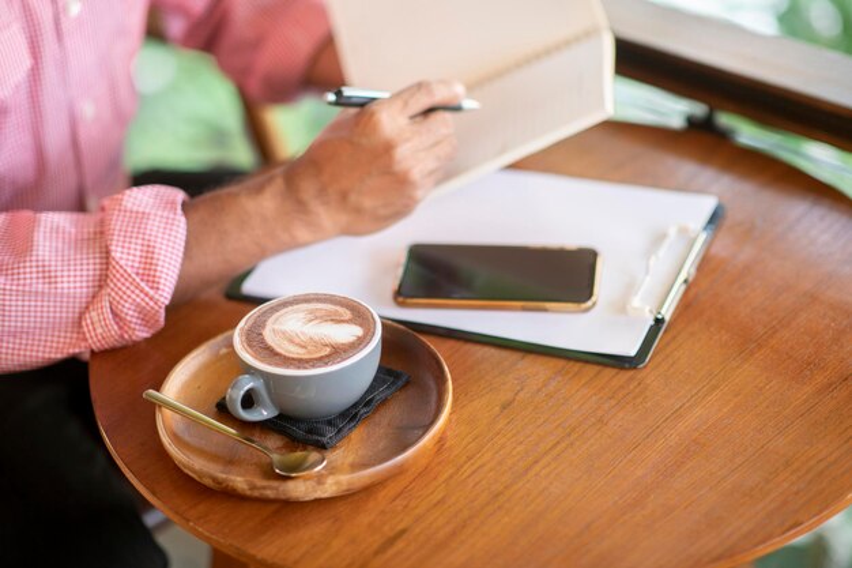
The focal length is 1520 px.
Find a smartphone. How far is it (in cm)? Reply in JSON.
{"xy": [500, 277], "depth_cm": 113.8}
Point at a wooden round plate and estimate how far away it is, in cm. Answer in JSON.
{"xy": [347, 459], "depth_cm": 97.8}
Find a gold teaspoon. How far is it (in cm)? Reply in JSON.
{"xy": [278, 459], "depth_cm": 96.9}
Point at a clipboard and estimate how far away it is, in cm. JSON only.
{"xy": [526, 224], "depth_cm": 121.9}
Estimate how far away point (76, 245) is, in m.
1.137
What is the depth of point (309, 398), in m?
0.976
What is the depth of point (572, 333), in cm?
108.3
